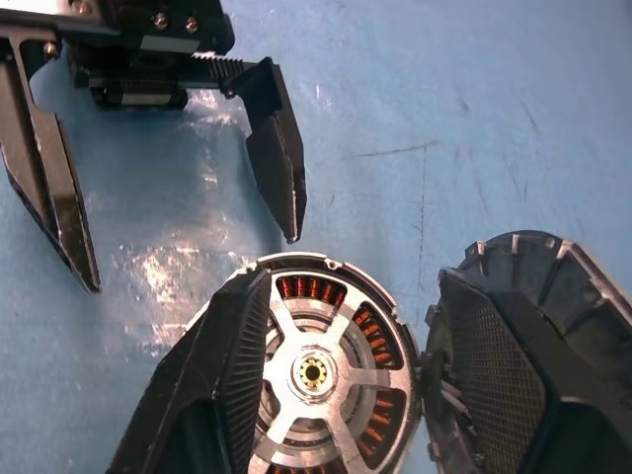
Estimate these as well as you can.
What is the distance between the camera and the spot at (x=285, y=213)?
About 17.9 centimeters.
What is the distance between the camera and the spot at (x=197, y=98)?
About 20.3 centimeters.
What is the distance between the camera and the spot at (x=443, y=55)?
About 29.8 centimeters.
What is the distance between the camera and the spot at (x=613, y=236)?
About 30.8 centimeters.
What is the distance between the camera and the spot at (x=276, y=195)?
About 18.3 centimeters.
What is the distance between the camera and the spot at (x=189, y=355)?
About 6.9 centimeters.
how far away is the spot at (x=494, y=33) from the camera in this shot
About 33.7 centimeters.
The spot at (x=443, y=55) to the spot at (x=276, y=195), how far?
About 20.4 centimeters.
